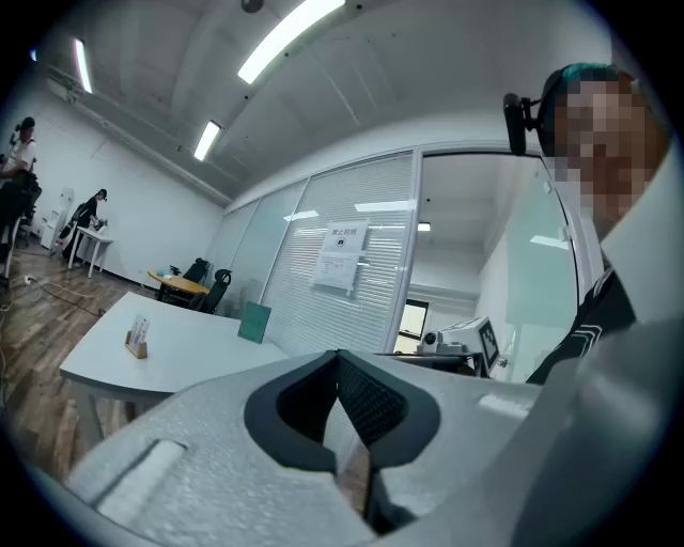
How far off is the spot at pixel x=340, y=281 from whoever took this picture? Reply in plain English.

Roughly 39.4 inches.

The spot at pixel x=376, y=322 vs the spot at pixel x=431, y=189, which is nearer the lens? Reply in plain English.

Should be the spot at pixel x=376, y=322.

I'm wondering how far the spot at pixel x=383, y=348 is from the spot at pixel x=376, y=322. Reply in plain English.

~5.5 inches

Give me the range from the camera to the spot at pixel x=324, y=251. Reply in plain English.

About 45.3 inches from the camera.

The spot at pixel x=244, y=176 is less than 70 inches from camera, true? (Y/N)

N

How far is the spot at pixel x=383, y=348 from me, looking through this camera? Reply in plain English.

Estimated at 28.7 inches.

